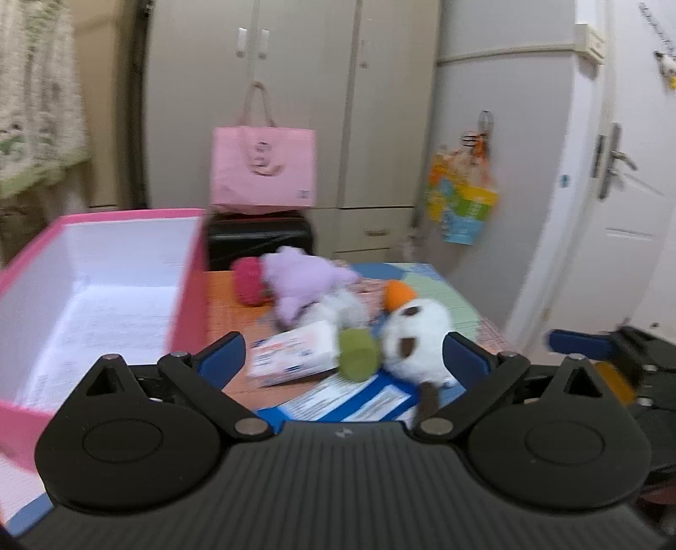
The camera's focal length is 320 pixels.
the surface at (395, 229) distance from viewpoint: 53.3 in
estimated depth of the surface at (353, 243): 51.6 in
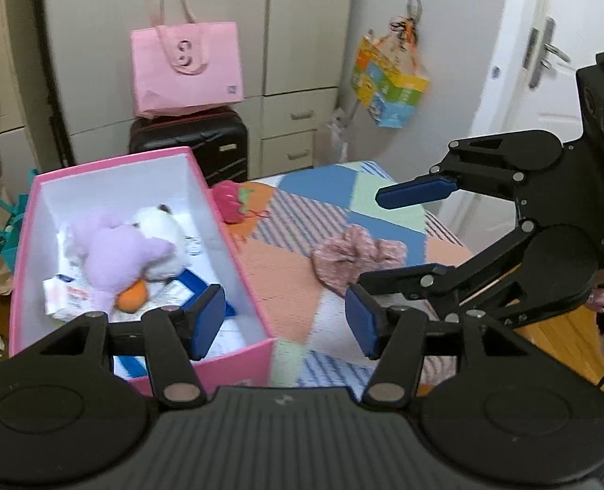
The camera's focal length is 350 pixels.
the surface at (296, 19) distance from viewpoint: 40.8 in
estimated depth of the surface at (154, 91): 33.2 in
